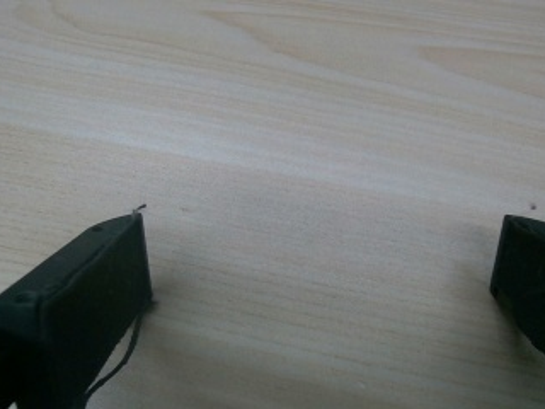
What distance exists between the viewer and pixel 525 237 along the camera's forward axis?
0.078 metres

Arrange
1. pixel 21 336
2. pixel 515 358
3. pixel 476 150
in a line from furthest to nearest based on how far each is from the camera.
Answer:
pixel 476 150 → pixel 515 358 → pixel 21 336

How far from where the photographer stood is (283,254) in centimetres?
11.4

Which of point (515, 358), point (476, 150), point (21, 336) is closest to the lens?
point (21, 336)

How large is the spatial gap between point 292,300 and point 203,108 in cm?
8.0

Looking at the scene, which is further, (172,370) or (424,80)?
(424,80)

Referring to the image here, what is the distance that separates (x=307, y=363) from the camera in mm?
99

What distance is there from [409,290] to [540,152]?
75 mm

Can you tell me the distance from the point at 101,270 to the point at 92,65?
0.116 meters

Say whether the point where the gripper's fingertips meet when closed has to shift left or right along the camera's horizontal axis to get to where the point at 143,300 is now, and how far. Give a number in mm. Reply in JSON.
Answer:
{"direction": "left", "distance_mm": 47}

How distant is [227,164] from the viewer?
0.130 metres

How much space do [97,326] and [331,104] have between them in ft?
0.358

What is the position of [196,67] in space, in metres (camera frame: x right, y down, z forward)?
(-0.031, -0.056, 0.153)

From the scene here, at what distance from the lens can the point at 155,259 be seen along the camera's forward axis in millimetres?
115

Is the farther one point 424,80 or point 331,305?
point 424,80

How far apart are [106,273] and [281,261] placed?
0.174 feet

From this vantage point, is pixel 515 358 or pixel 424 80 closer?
pixel 515 358

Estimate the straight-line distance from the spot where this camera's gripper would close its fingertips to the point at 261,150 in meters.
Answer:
0.039

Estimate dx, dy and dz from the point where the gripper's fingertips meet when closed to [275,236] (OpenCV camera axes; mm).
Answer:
(-12, 1, 5)

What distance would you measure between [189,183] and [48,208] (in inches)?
1.83

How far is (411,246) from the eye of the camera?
4.49 inches

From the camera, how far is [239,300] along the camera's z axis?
10.8 centimetres

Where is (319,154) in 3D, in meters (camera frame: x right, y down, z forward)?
(0.017, -0.018, 0.131)

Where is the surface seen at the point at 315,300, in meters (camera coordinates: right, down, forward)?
(0.013, 0.028, 0.107)

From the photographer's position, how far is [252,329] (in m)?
0.104

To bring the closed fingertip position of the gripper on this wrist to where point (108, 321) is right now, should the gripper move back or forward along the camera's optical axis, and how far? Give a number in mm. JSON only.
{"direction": "back", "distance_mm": 37}

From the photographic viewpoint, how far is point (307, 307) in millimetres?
106
